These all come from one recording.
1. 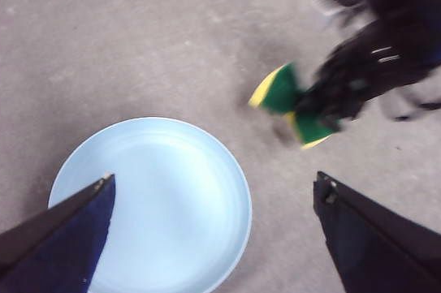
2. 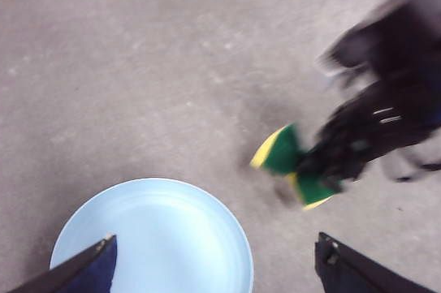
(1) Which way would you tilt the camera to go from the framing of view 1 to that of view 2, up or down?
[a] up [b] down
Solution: [a] up
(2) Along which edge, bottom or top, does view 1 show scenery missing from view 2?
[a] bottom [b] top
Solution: [a] bottom
